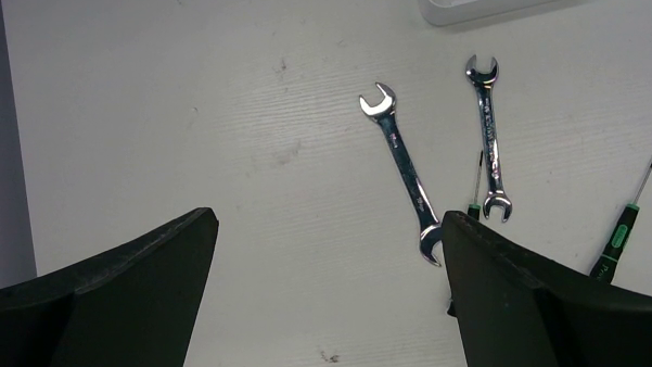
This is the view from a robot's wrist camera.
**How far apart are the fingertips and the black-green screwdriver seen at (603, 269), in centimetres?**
31.0cm

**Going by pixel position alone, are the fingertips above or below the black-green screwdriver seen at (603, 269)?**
Above

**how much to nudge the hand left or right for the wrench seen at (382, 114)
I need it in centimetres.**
Right by 4.1cm

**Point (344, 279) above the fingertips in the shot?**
No

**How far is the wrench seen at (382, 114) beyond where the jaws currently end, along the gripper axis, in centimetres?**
20.6cm

